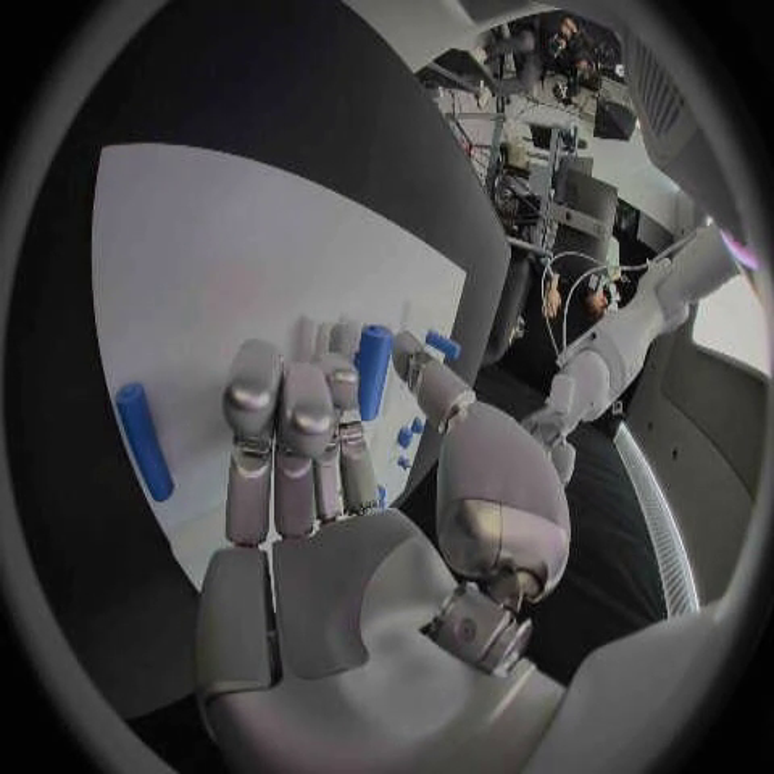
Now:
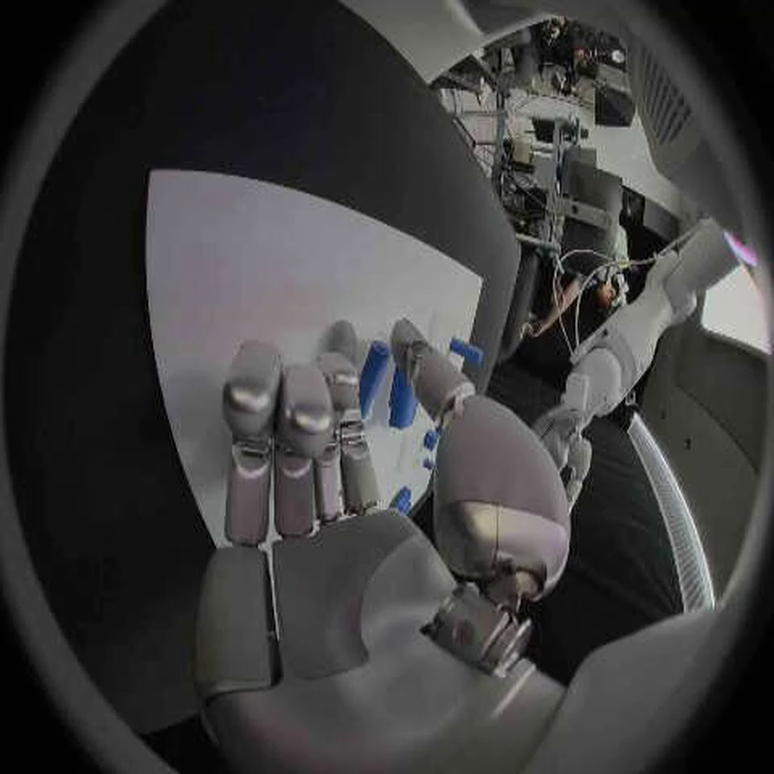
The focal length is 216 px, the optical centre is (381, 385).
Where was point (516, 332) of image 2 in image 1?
[504, 335]
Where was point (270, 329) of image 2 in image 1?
[216, 307]
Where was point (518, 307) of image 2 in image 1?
[507, 309]
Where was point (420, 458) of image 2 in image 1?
[394, 457]
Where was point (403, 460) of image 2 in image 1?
[376, 458]
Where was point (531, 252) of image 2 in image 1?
[522, 257]
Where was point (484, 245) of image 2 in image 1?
[470, 240]
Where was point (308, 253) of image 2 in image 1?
[260, 227]
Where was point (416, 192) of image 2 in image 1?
[392, 172]
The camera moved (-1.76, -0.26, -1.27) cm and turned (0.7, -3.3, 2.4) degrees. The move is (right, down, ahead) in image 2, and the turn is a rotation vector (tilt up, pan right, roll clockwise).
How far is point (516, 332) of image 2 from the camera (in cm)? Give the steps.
Match in image 1: (504, 335)
Lens distortion: too large to triangulate
Depth ~ 139.6 cm
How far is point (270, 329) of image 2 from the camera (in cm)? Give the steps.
Match in image 1: (216, 307)
Lens distortion: too large to triangulate
Depth ~ 9.8 cm
